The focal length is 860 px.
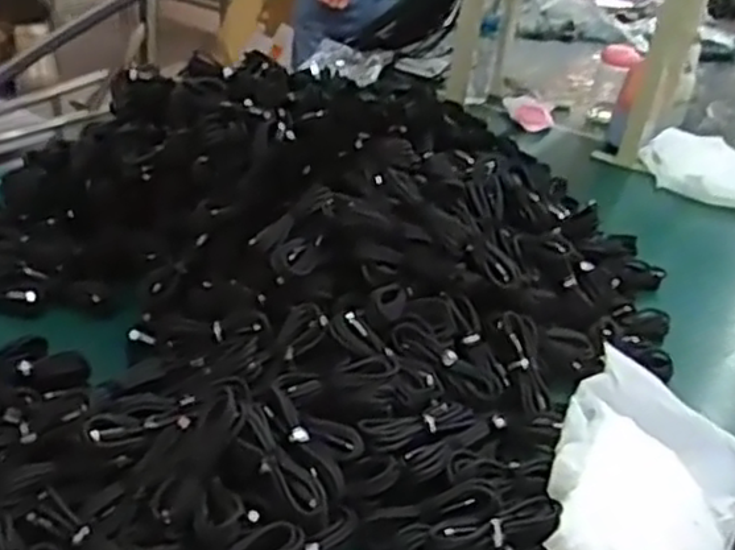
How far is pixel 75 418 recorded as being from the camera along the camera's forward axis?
0.665 m

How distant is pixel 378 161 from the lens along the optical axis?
891 millimetres

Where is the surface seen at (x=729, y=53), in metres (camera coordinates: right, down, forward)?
(0.886, -0.543, 2.164)

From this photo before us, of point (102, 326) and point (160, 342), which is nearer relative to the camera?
point (160, 342)

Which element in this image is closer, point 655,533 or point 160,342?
point 655,533

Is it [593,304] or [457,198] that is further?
[593,304]

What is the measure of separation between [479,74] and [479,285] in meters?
0.853

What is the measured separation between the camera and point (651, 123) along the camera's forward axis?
1.488m

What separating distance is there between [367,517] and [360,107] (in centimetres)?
57.0

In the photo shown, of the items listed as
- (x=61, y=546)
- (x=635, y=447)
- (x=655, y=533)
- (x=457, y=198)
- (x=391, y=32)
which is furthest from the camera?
(x=391, y=32)

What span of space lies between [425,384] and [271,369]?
0.460 ft

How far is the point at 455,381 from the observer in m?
0.786

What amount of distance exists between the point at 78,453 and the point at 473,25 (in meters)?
1.132

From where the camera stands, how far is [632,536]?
660 millimetres

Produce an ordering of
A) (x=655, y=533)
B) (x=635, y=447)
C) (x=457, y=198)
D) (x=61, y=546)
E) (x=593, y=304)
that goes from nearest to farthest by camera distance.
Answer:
(x=61, y=546)
(x=655, y=533)
(x=635, y=447)
(x=457, y=198)
(x=593, y=304)

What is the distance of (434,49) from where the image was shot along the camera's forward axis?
185.5 cm

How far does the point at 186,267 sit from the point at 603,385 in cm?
42.5

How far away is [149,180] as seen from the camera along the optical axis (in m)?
0.929

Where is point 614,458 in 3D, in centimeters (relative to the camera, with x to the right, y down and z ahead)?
(21.0, 15.7, 74.3)

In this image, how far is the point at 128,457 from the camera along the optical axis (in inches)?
26.47

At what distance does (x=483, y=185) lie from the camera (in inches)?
37.34

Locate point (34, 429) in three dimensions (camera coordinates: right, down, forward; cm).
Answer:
(-25.8, 12.0, 66.0)

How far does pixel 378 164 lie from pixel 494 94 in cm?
87.3
